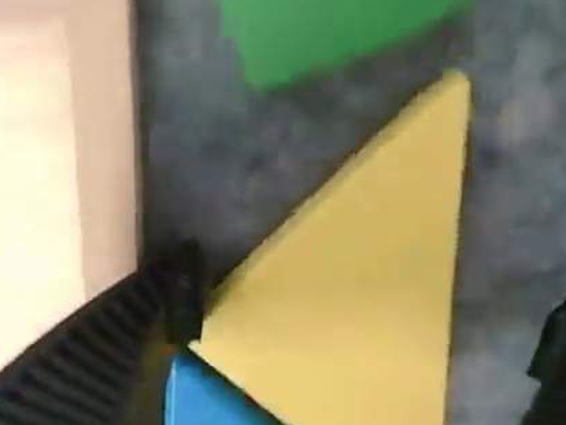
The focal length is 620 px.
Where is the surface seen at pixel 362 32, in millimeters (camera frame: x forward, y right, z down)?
(98, 12, -28)

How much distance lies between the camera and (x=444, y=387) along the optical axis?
5.25 inches

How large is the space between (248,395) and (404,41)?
0.077m

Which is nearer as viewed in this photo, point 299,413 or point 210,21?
point 210,21

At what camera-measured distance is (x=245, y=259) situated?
123 mm

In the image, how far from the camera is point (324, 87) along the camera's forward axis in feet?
0.367

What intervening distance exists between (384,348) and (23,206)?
75mm

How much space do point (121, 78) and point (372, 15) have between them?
0.041m

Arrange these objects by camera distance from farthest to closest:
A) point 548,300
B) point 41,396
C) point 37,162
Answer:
1. point 548,300
2. point 37,162
3. point 41,396

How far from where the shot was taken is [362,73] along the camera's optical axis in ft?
0.365

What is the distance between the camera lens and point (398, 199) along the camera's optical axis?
0.369 ft

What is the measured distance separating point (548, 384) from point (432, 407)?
0.138 feet

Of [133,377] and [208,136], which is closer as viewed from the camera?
[133,377]

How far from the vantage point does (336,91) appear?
0.112 m

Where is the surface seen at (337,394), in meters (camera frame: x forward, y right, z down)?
(0.130, 0.011, 0.036)

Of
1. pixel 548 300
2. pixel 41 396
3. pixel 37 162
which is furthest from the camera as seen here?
pixel 548 300

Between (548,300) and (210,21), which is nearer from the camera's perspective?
(210,21)

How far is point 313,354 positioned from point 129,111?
0.060m

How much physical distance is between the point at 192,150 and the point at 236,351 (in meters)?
0.041

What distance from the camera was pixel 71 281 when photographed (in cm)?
12.2

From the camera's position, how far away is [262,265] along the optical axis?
11.7 cm

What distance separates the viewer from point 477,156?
0.120 metres

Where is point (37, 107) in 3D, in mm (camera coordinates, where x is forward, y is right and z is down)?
(107, -44, -19)
